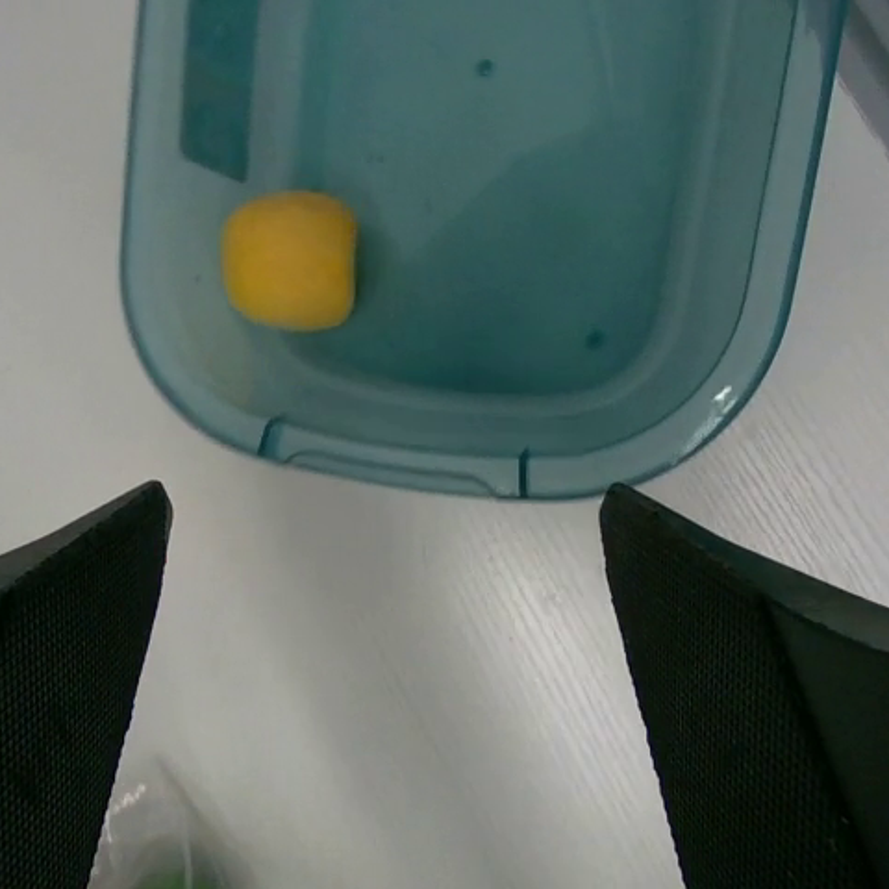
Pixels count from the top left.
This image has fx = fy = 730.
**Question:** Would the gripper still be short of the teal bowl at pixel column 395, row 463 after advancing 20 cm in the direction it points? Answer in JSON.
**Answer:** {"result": false}

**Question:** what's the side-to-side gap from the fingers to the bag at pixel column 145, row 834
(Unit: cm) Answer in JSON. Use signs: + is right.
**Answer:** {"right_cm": -13.2}

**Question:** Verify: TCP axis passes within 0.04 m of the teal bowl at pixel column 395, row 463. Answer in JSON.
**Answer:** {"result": false}

